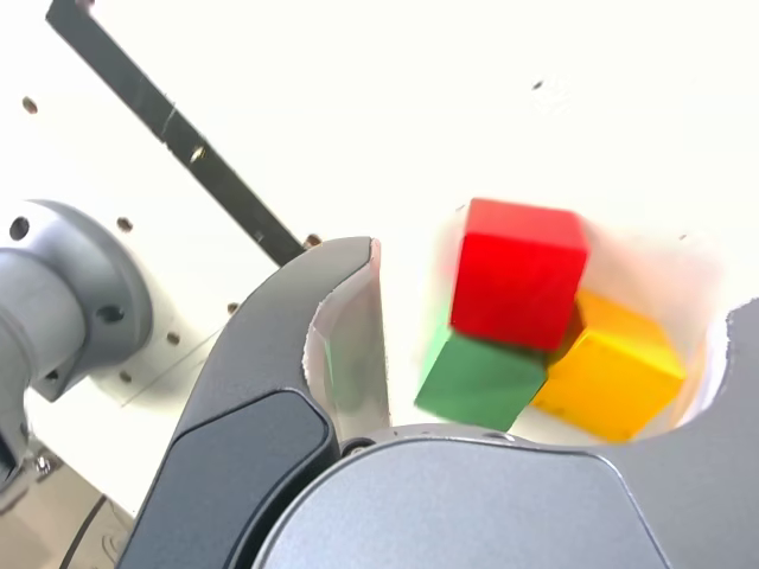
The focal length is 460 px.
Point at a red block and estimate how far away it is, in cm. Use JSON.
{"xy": [518, 272], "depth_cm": 15.4}
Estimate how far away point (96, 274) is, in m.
0.237
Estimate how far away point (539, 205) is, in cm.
18.2
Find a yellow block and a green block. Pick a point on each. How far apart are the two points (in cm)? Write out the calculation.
Yellow block: pixel (611, 368), depth ≈ 16.6 cm
Green block: pixel (480, 379), depth ≈ 17.9 cm
Difference across the image ≈ 4.5 cm
Depth difference = 17.9 − 16.6 = 1.3 cm
Distance = √(difference across the image² + depth difference²) = √(4.5² + 1.3²) = 4.7 cm
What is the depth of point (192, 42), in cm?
18.5
